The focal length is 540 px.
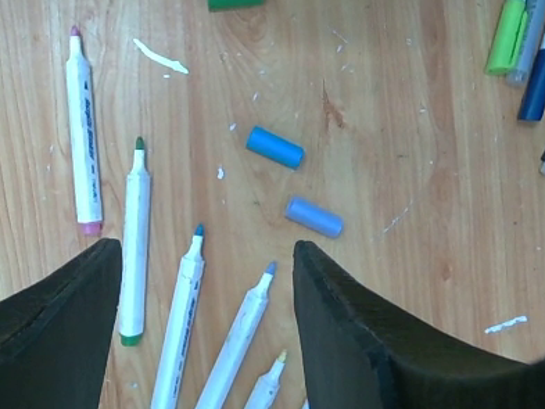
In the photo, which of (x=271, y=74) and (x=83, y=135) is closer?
(x=83, y=135)

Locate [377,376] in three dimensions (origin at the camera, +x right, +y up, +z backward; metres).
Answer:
(0.013, -0.022, -0.070)

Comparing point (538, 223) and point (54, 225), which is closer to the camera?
point (54, 225)

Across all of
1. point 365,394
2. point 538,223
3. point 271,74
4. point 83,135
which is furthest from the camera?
point 538,223

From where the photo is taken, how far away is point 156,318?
29.7 cm

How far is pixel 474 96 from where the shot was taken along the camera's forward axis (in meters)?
0.316

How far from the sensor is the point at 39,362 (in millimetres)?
85

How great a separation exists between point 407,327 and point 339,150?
0.732 ft

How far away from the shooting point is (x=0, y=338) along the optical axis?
7.9cm

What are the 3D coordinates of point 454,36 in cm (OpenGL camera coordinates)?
(10.3, 9.6, -31.2)

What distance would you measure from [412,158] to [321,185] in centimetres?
5.5

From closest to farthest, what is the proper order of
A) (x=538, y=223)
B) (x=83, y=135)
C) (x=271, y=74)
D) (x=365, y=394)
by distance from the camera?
(x=365, y=394) < (x=83, y=135) < (x=271, y=74) < (x=538, y=223)

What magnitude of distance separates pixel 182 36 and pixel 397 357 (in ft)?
0.830

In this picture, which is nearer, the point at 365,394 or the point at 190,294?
the point at 365,394

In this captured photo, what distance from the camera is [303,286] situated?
134mm

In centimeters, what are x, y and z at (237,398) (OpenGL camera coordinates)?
(-2.0, -10.9, -30.5)

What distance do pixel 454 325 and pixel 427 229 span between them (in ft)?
0.189

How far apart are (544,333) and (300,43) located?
0.722ft

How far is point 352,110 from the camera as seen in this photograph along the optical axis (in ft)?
1.005

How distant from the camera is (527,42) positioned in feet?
1.010

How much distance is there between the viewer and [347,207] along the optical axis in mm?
309

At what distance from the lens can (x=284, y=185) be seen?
0.303 m

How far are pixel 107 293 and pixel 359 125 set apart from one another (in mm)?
209
